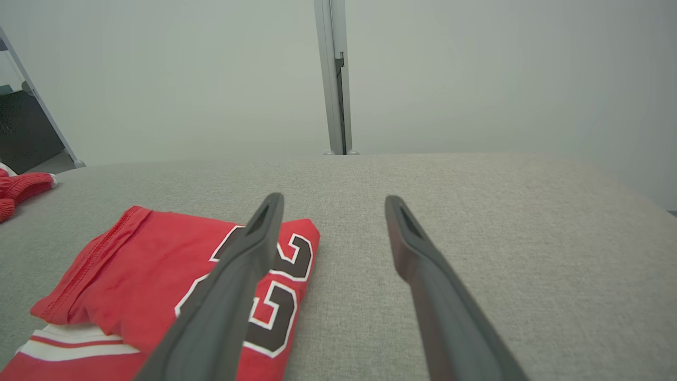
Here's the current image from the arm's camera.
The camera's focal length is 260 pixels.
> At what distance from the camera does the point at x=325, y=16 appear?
57.5 centimetres
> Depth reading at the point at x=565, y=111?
59.1 centimetres
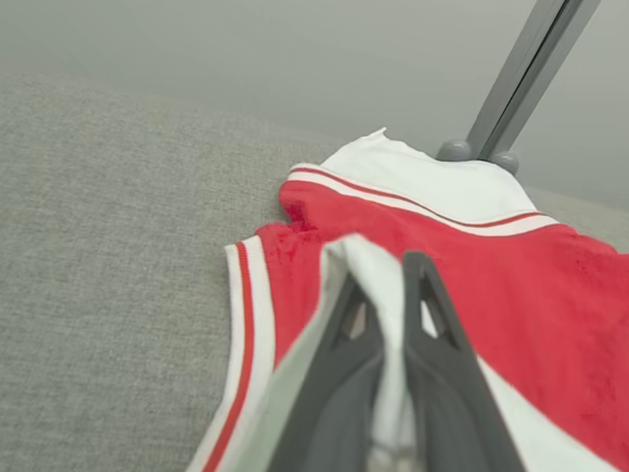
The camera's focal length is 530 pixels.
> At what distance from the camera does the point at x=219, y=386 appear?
17.8 centimetres
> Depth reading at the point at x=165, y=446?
16.0 centimetres
